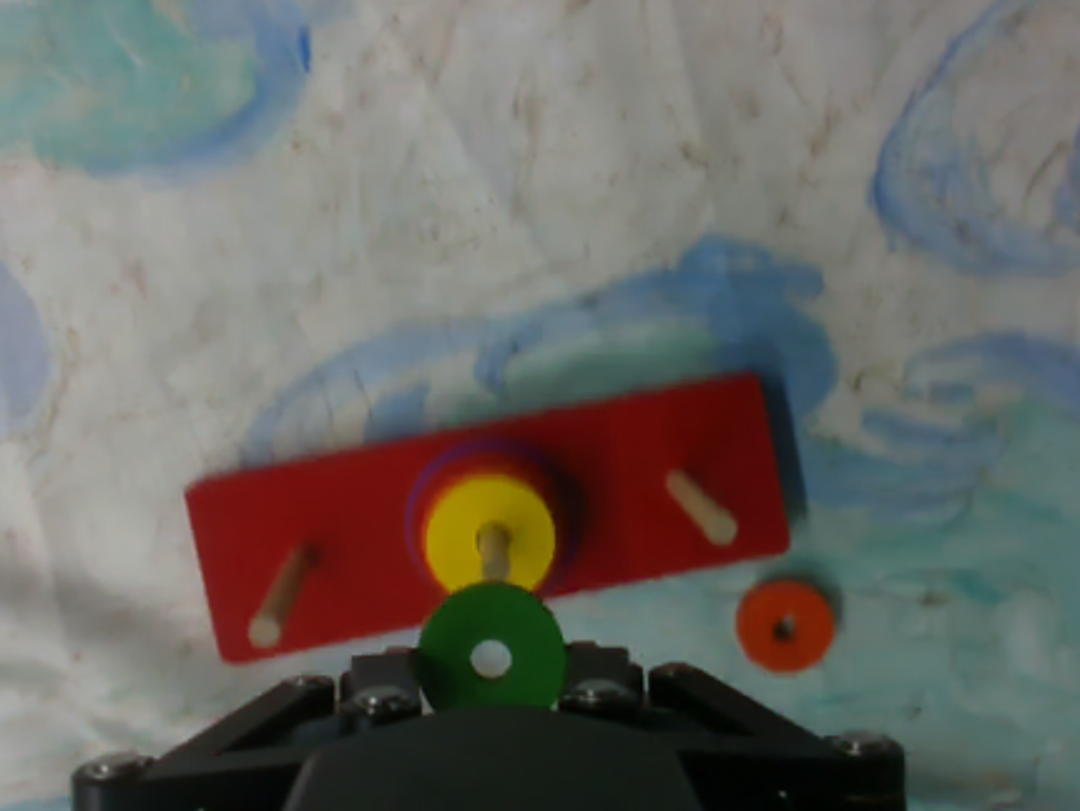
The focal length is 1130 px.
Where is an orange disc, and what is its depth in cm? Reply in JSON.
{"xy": [784, 613], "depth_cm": 36.0}
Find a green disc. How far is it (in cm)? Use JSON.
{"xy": [493, 611], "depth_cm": 16.8}
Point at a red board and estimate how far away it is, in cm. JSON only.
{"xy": [327, 500], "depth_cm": 34.8}
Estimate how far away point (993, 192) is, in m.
0.36
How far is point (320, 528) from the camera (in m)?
0.35
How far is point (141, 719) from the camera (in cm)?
35.8
